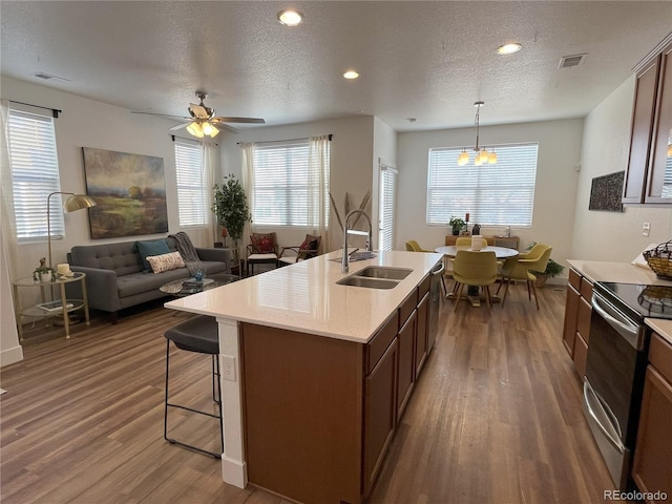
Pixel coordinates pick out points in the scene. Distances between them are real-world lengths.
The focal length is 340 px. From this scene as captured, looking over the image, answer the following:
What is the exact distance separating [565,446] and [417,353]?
100cm

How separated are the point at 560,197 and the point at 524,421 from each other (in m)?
4.67

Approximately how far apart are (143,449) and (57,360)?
176 cm

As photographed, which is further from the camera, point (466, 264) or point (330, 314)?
point (466, 264)

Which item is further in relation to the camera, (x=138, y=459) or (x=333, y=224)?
(x=333, y=224)

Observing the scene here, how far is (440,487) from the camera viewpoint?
1747 millimetres

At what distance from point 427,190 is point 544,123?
2126 mm

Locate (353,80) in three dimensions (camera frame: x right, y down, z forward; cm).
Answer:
(19, -185, 370)

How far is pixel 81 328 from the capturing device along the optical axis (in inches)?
153

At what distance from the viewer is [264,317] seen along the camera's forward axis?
5.14 feet

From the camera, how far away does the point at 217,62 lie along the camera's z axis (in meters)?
3.21

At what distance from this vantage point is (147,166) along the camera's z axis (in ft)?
16.9

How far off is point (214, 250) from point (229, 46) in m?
3.33

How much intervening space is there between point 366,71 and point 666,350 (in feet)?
10.4

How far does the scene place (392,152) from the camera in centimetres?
638

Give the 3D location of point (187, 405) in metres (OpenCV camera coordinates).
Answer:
(-1.06, 1.09, 2.44)

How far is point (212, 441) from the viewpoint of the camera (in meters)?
2.09

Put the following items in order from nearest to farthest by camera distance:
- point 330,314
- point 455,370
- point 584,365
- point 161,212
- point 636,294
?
1. point 330,314
2. point 636,294
3. point 584,365
4. point 455,370
5. point 161,212

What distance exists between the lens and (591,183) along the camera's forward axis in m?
4.75

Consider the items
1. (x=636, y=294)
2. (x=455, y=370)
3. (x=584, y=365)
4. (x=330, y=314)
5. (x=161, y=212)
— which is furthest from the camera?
(x=161, y=212)

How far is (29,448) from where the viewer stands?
6.61ft

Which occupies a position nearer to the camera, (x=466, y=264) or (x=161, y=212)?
(x=466, y=264)

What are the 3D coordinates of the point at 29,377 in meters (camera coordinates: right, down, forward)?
(-2.49, 1.02, 2.79)
